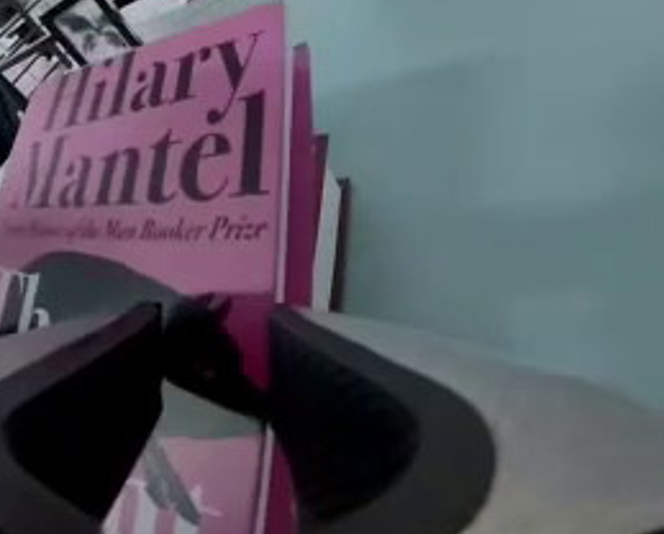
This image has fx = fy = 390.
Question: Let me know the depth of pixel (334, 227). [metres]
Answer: Roughly 0.237m.

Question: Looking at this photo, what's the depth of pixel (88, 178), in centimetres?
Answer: Looks like 12.9cm.

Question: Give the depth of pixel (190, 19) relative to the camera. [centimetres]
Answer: Roughly 48.7cm from the viewpoint.

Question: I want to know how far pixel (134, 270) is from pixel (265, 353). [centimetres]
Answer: roughly 5.2cm

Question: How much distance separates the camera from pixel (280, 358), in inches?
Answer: Depth: 4.1in.

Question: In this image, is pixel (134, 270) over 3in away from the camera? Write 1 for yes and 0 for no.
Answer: 1

